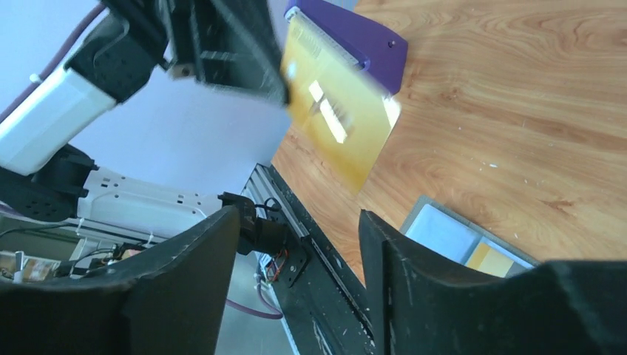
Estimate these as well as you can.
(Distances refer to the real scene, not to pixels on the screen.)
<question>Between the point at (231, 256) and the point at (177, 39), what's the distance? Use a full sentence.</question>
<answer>The actual distance between the point at (231, 256) and the point at (177, 39) is close to 17 centimetres.</answer>
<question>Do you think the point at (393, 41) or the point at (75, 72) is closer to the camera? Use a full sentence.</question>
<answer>Comparing the point at (393, 41) and the point at (75, 72), the smaller distance from the camera belongs to the point at (75, 72).</answer>
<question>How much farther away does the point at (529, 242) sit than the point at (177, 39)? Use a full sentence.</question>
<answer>The depth of the point at (529, 242) exceeds that of the point at (177, 39) by 6 centimetres.</answer>
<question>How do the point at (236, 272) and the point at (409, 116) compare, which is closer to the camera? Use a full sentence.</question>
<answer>Of the point at (236, 272) and the point at (409, 116), the one in front from the camera's view is the point at (409, 116).</answer>
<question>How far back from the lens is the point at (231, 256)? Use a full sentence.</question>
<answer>From the lens, the point at (231, 256) is about 13 centimetres away.</answer>
